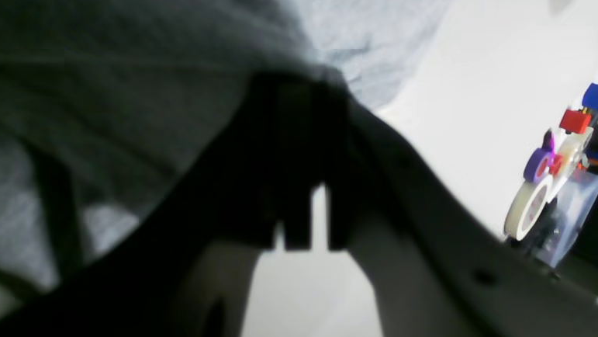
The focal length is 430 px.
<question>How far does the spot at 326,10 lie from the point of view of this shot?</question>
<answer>191 mm</answer>
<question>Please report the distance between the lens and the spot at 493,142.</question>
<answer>454 mm</answer>
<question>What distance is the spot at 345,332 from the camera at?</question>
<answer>398 mm</answer>
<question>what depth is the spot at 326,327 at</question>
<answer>362 mm</answer>
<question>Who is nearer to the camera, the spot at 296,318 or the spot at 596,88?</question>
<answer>the spot at 296,318</answer>
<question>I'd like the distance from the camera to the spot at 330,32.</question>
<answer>199 mm</answer>
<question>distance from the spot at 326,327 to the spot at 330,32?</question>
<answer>254 mm</answer>
